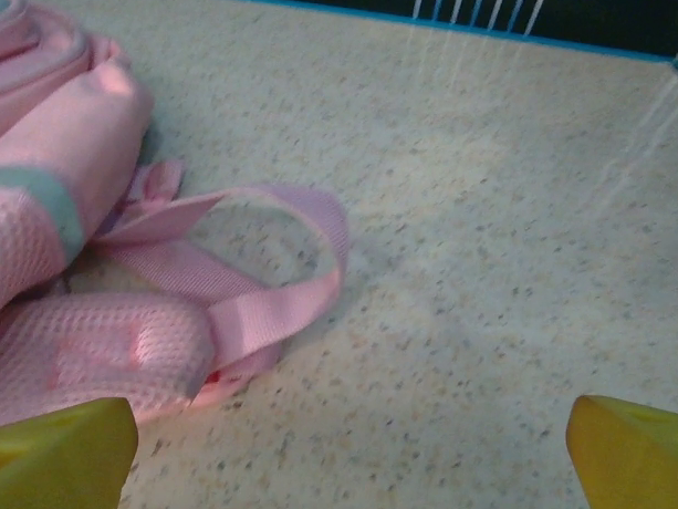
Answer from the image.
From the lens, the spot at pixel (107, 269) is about 18.1 cm away.
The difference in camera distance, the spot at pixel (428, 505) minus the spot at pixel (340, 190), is -9.3 cm.
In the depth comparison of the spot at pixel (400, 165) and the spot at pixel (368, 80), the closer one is the spot at pixel (400, 165).
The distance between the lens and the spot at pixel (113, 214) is 19.2 cm.
